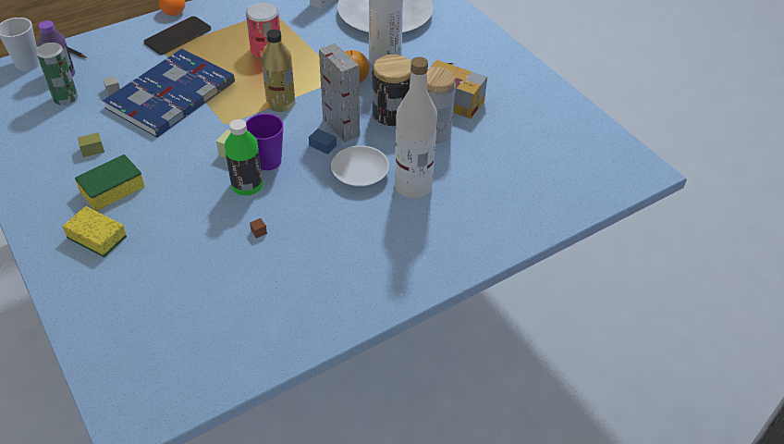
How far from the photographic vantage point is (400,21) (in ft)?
6.106

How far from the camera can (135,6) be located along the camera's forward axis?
217.3 centimetres

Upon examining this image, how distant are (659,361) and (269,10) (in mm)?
1348

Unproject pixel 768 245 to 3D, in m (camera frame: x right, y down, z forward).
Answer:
(1.135, 0.071, 2.507)

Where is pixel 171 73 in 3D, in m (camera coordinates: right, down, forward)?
(-0.496, -0.334, 1.873)

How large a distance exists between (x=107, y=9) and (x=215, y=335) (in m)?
1.116

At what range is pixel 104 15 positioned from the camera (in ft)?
7.030

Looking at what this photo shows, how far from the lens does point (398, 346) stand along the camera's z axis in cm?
223.8

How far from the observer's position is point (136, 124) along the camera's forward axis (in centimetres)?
178.0

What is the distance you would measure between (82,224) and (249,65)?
0.589 meters

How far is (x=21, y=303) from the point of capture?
2.314 meters

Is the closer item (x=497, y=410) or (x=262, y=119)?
(x=262, y=119)

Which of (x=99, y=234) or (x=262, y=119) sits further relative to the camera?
(x=262, y=119)

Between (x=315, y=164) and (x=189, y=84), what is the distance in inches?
14.64

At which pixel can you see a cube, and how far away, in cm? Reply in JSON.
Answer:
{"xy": [258, 228], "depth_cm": 155.6}

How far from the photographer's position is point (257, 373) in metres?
1.369

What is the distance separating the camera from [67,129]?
1.769m

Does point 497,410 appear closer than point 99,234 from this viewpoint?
No
